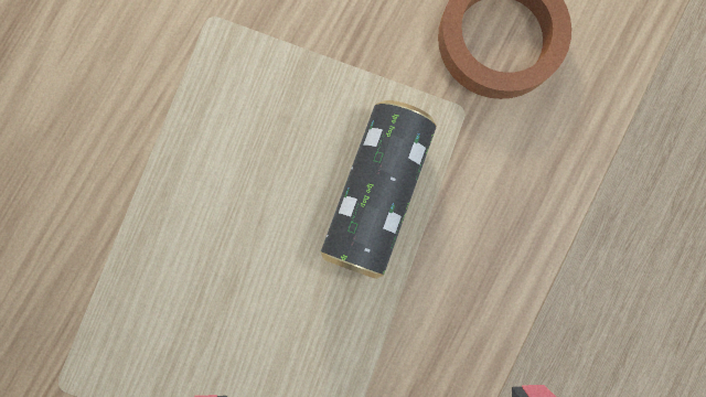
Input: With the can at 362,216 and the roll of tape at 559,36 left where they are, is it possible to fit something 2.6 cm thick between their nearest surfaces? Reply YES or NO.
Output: YES.
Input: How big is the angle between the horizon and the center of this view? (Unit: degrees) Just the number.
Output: 84
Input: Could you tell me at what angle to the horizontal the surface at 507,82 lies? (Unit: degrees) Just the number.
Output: 0
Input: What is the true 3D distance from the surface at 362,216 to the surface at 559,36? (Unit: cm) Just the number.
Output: 22.5
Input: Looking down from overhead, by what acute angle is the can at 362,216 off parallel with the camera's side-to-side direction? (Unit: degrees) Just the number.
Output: 70
